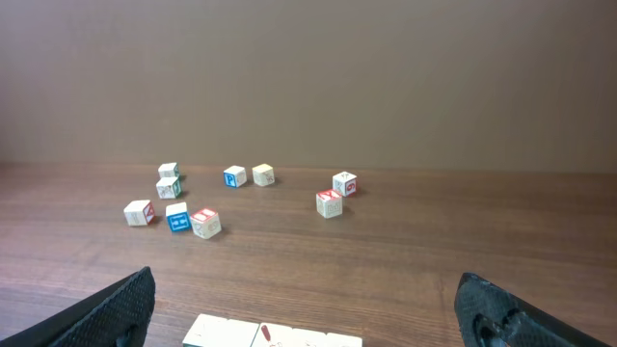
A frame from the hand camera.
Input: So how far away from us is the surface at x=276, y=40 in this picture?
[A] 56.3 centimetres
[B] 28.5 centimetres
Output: A
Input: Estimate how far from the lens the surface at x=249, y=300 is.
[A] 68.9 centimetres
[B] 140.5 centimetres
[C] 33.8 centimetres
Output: C
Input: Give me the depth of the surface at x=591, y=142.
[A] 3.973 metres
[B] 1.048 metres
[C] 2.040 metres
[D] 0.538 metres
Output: D
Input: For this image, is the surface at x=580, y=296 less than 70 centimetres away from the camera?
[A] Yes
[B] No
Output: A
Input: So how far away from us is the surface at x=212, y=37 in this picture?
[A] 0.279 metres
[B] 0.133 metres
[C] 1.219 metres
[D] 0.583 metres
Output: D
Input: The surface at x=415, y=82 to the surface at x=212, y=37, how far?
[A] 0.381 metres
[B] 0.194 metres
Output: A
